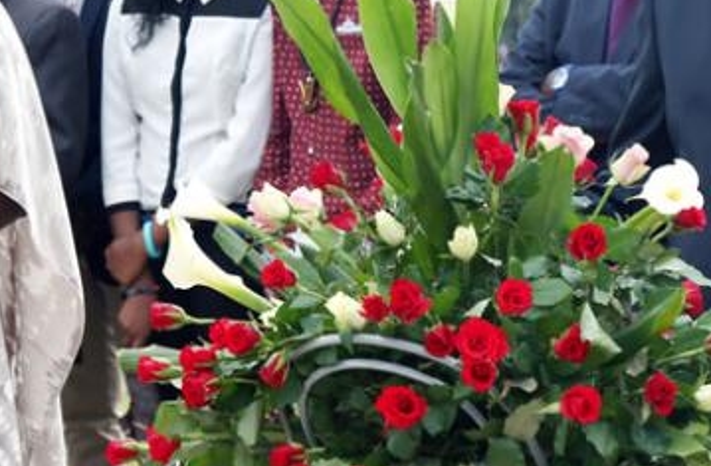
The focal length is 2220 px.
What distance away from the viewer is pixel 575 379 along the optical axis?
9.79 ft

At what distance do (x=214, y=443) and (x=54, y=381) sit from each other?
5.81ft

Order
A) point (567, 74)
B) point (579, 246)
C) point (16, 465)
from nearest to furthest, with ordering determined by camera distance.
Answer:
1. point (579, 246)
2. point (16, 465)
3. point (567, 74)

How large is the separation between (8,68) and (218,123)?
64.4 inches

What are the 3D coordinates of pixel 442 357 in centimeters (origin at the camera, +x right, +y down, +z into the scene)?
(11, 16, 292)

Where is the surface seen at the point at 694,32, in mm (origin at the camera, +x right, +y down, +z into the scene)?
(622, -368, 4094)

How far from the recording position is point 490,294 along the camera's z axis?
3.05 metres

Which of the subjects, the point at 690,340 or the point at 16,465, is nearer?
the point at 690,340

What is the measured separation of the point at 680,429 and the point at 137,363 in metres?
0.79

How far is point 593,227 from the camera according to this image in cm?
295

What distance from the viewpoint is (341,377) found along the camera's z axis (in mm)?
3063

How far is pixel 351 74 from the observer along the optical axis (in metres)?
3.08

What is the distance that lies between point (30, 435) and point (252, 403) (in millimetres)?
1868

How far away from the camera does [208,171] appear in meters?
6.23

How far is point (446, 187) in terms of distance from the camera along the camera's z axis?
3089 millimetres

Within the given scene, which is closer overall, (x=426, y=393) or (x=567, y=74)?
(x=426, y=393)

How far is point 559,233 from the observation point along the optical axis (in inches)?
121

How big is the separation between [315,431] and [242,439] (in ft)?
0.39

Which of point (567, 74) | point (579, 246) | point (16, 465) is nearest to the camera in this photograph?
point (579, 246)

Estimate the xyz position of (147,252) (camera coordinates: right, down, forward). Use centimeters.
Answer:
(-60, 6, 633)

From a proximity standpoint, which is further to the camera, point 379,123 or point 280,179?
point 280,179

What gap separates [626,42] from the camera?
5.76 meters

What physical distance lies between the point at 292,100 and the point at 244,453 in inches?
125
